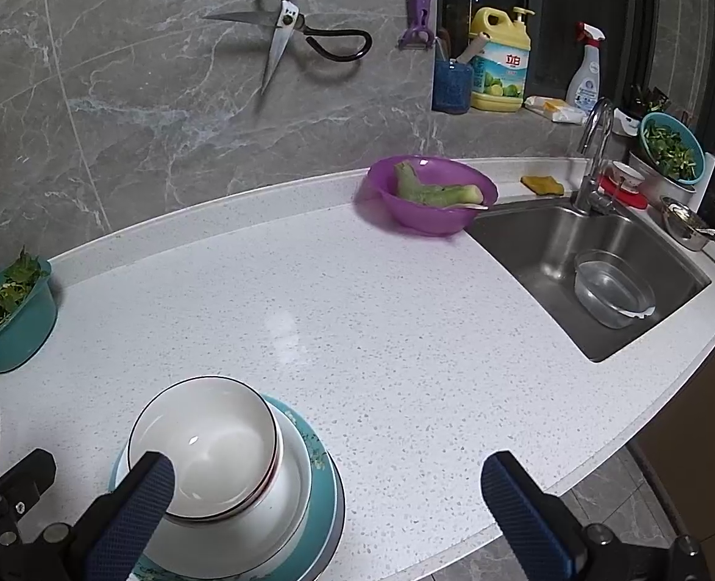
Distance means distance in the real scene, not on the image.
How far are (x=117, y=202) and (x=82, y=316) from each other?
7.31 inches

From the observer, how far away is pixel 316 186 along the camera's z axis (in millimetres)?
632

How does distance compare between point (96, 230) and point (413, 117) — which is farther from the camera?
point (413, 117)

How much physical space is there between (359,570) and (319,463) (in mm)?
102

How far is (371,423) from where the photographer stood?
348 millimetres

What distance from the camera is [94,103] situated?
1.233ft

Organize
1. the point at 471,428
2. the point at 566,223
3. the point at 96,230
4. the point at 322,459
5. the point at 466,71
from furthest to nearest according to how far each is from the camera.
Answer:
the point at 566,223
the point at 466,71
the point at 96,230
the point at 471,428
the point at 322,459

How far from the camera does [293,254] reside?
1.812 feet

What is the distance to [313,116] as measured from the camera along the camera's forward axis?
55.5 centimetres

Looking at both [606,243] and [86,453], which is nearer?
[86,453]

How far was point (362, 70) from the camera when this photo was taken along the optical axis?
0.536 meters

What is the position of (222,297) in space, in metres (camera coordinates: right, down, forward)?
(-0.183, 0.006, 0.481)

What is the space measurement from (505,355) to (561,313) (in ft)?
1.746

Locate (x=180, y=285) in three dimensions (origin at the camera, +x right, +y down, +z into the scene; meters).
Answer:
(-0.258, -0.014, 0.500)

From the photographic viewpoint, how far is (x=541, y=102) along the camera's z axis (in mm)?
779

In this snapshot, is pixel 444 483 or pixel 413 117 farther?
pixel 413 117

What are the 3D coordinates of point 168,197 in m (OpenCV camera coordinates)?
(-0.295, -0.157, 0.525)

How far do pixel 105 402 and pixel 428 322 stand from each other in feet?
1.335

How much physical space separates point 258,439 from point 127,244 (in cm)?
46.6

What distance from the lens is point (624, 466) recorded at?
1061mm

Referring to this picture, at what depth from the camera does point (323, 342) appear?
1.394 feet

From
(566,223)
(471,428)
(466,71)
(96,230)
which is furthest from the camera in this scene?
(566,223)

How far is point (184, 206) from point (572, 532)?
2.029ft
